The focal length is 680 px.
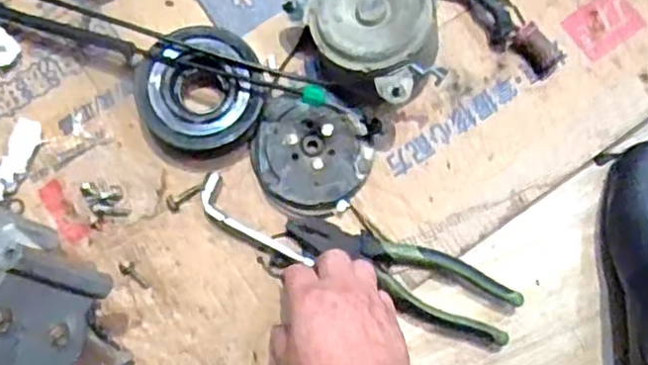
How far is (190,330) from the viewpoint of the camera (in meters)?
0.552

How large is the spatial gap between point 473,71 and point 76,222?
36.7 centimetres

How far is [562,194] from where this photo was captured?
23.51 inches

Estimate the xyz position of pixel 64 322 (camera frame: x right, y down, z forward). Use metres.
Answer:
(-0.179, 0.097, 0.465)

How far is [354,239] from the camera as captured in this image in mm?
553

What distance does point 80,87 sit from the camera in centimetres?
59.4

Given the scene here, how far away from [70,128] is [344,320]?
0.303 metres

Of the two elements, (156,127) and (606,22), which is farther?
(606,22)

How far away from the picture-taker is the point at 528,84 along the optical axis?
0.595 metres

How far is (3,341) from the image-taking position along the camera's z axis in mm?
434

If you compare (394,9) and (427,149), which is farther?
(427,149)

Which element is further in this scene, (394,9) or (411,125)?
(411,125)

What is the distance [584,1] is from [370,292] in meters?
0.336

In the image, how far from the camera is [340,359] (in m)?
0.429

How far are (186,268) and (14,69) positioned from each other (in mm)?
231

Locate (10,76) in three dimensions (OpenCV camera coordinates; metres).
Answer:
(-0.273, -0.092, 0.589)

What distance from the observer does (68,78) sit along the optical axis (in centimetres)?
59.6

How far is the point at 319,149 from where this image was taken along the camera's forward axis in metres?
0.571

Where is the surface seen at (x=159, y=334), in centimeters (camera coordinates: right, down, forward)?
(-13.5, 12.5, 55.3)

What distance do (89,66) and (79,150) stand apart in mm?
77

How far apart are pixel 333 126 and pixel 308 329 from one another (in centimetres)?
19.3
